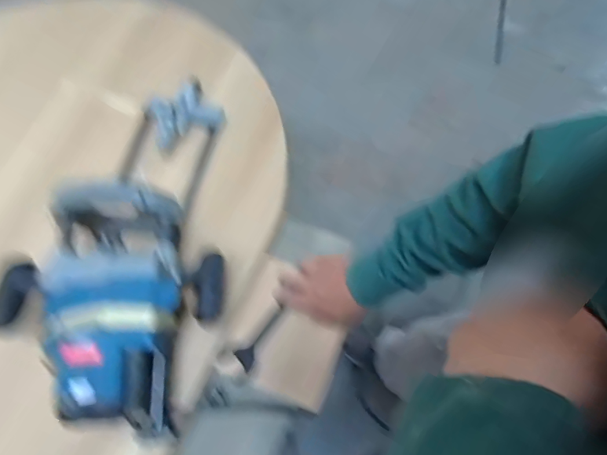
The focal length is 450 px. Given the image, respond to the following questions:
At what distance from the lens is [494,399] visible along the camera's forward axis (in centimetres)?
18.0

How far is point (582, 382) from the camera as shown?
19.2 centimetres

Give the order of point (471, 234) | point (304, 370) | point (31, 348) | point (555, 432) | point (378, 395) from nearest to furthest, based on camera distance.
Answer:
1. point (555, 432)
2. point (471, 234)
3. point (31, 348)
4. point (304, 370)
5. point (378, 395)

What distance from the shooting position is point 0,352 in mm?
521

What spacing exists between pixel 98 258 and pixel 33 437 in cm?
20.6

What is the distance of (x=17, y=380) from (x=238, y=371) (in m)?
0.264

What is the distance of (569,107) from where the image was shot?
174.4 centimetres

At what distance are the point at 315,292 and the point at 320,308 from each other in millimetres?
22

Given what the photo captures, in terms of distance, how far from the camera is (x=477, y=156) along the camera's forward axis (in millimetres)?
1707

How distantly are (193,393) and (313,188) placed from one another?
1.230 m

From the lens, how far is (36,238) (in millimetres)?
610

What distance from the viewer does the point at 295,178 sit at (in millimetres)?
1755

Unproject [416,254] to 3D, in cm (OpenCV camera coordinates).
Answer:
(12.3, 2.9, 49.0)

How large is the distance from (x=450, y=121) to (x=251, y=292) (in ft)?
4.259

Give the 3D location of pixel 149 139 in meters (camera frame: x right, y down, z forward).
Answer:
(-0.251, -0.143, 0.734)

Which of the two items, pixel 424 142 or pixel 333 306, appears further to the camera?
pixel 424 142

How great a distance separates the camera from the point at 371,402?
133.3cm

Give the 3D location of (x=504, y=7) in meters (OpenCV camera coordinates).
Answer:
(0.842, -0.920, 1.882)

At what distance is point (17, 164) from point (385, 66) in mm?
1357

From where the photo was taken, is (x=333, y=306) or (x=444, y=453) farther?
(x=333, y=306)

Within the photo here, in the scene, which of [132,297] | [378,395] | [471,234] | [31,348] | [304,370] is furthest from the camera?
[378,395]

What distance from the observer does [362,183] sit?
176.6 centimetres
